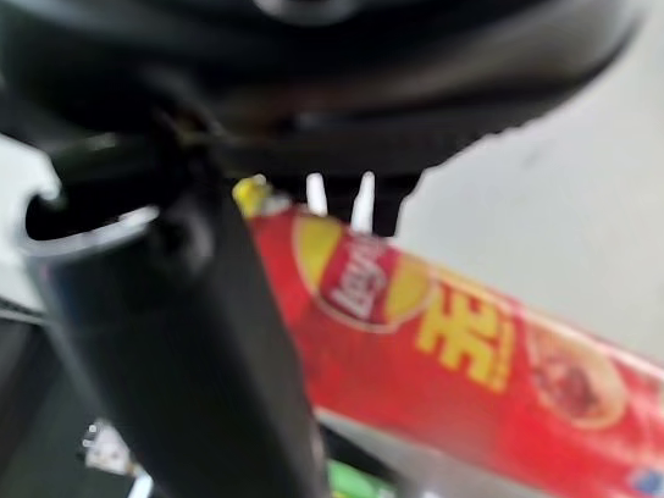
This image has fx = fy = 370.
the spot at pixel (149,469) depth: 6 centimetres
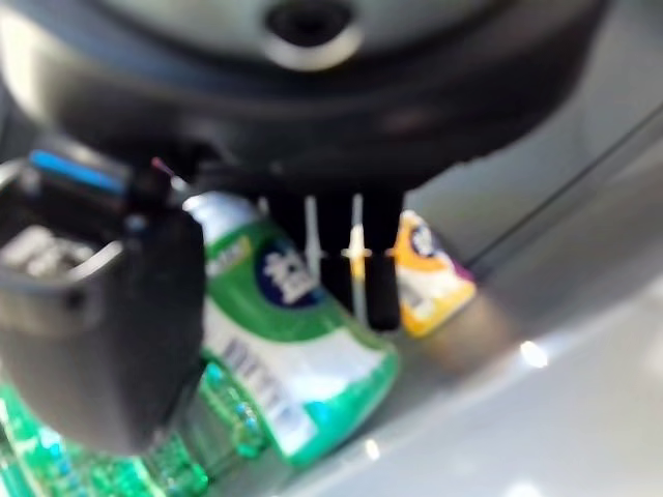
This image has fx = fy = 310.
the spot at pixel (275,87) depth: 4 centimetres
